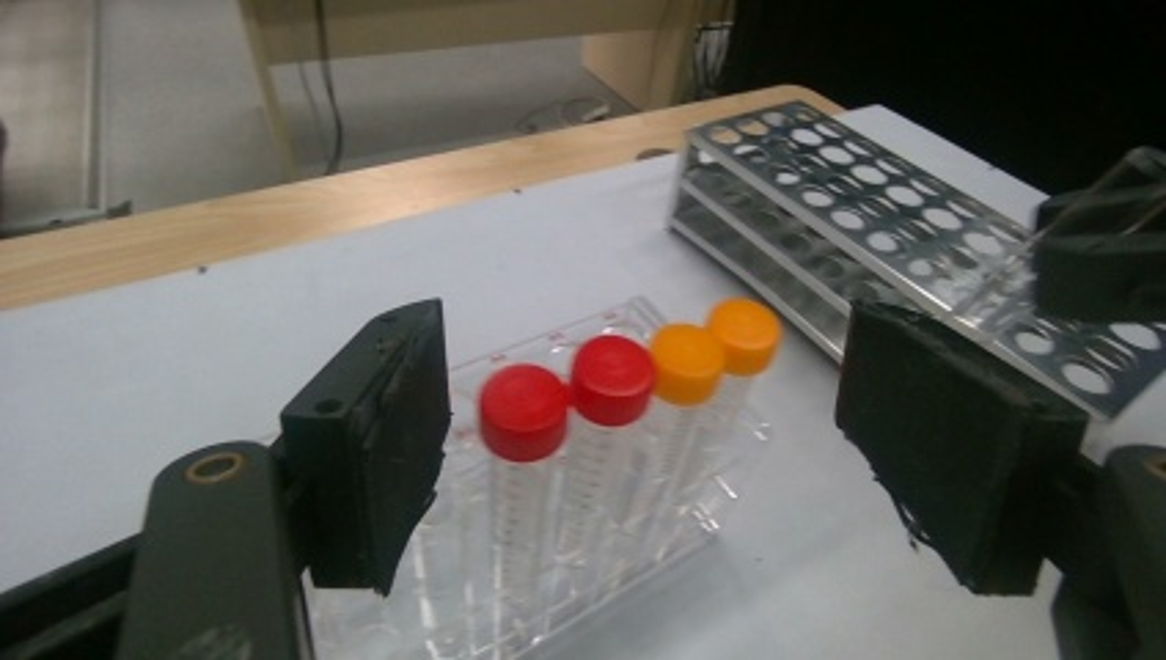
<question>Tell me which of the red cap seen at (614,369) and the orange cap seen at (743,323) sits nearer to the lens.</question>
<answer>The red cap.</answer>
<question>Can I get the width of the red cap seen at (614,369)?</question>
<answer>1.9 centimetres.</answer>
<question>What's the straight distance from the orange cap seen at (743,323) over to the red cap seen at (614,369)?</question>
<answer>4.5 centimetres.</answer>
